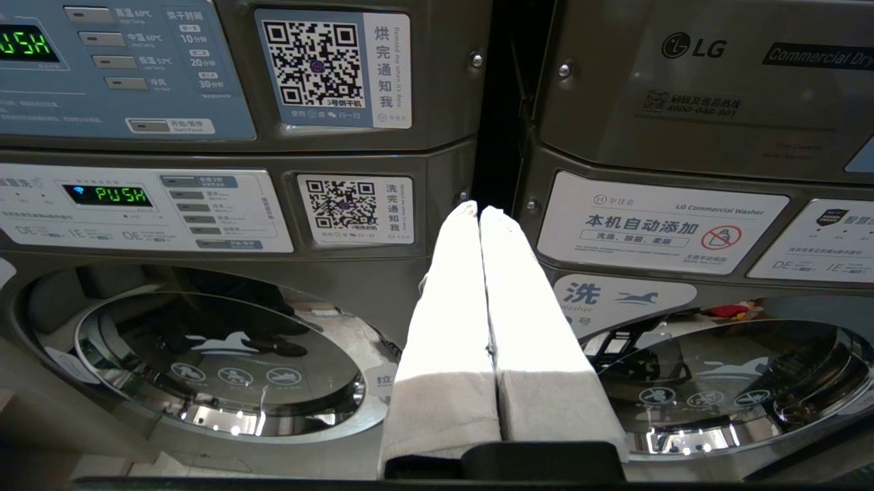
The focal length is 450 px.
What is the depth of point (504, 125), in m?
0.414
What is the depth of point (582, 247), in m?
0.432
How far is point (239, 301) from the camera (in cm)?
54.7
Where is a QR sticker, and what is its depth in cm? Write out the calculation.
Position in the image: (355, 207)
Opposite edges: (305, 211), (413, 208)
Size in pixels = sqrt((413 - 305)^2 + (211 - 208)^2) = 108 px
Real size ≈ 10.0 cm
Depth = focal length * real size / size in pixels = 450 * 10.0 / 108 = 41.7 cm
